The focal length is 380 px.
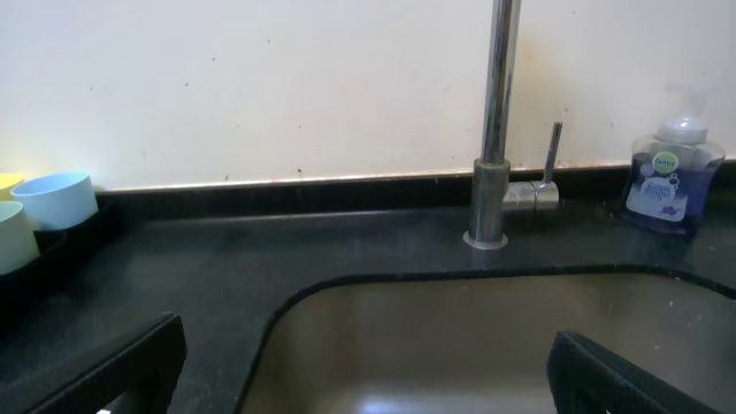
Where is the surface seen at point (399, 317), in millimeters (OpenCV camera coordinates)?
(26, 89, 313)

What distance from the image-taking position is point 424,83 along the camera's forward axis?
0.474 m

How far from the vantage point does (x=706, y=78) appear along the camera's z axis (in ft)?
1.502

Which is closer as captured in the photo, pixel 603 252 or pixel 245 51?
pixel 603 252

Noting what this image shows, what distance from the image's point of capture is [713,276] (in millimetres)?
313

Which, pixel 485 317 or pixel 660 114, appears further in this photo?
pixel 660 114

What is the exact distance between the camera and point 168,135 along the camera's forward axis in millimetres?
508

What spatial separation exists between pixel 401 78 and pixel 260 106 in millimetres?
187

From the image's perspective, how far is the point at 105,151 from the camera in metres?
0.519

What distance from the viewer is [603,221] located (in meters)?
0.400

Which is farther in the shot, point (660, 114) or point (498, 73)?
point (660, 114)

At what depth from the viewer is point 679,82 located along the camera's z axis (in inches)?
18.15

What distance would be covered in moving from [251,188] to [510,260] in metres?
0.336

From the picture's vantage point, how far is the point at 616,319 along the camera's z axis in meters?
0.288

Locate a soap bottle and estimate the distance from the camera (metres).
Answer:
(674, 173), 0.354 metres

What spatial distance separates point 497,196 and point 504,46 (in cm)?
13.7

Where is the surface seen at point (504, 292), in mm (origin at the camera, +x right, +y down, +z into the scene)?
(116, 70, 321)

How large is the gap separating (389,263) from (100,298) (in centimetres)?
28.4
